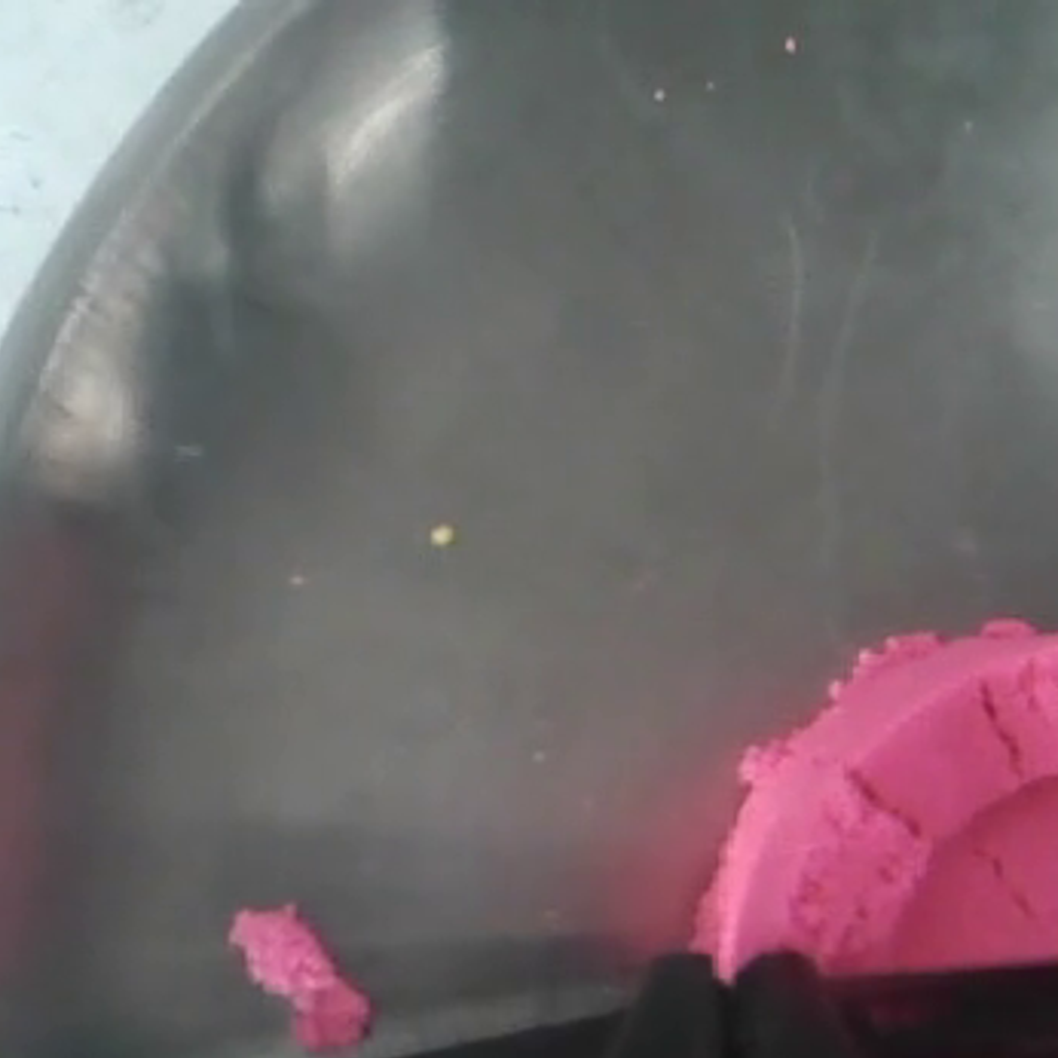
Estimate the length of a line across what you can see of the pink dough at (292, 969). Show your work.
Physical size ≈ 1.5 cm
Edges: (245, 908), (350, 1043)
Size in pixels = √((350 − 245)² + (1043 − 908)²) = 171 px
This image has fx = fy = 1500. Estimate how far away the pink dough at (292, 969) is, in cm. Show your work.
Distance = focal length × physical size / size in pixels = 1500 × 1.5 / 171 = 13.2 cm
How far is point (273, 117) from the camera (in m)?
0.137
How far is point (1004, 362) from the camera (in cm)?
16.5
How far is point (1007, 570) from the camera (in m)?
0.161
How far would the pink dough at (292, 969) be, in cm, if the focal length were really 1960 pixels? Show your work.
Distance = focal length × physical size / size in pixels = 1960 × 1.5 / 171 = 17.2 cm
